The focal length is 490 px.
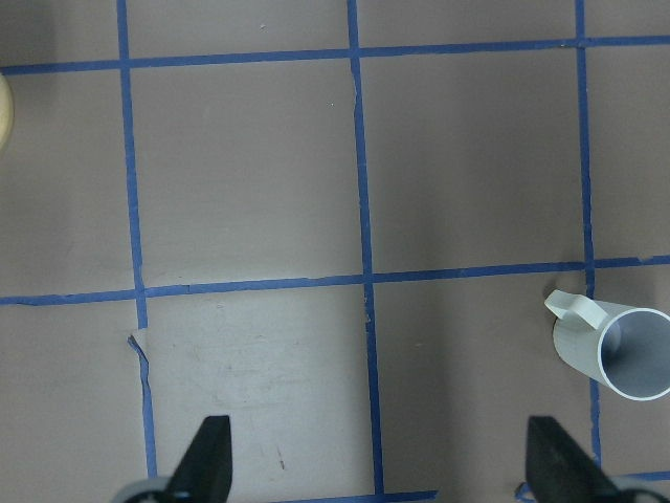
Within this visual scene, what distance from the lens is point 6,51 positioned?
48.0cm

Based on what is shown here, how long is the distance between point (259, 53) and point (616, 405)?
542 millimetres

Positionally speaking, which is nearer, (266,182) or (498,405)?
(266,182)

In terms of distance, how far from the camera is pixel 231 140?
19.65 inches

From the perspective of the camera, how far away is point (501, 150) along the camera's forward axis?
51.0 centimetres

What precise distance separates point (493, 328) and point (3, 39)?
0.579 metres

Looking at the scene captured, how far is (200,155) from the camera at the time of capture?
1.639 ft

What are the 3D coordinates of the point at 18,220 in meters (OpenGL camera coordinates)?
(-0.333, 0.032, -0.500)

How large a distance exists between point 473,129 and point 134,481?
529 millimetres

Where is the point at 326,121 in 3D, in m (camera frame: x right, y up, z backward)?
(-0.018, 0.134, -0.501)

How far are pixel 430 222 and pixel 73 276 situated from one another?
1.235ft

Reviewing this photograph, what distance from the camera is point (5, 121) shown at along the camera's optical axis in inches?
18.21

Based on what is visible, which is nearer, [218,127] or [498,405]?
[218,127]

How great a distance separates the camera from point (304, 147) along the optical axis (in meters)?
0.503

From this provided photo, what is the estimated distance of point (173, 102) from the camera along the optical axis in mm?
493

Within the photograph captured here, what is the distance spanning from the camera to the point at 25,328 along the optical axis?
515 millimetres

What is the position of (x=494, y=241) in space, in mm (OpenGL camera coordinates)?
(161, 11, -521)

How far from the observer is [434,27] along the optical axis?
493mm

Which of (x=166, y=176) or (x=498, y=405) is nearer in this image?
(x=166, y=176)

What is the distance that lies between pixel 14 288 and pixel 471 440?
516 mm

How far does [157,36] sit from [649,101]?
1.665 ft
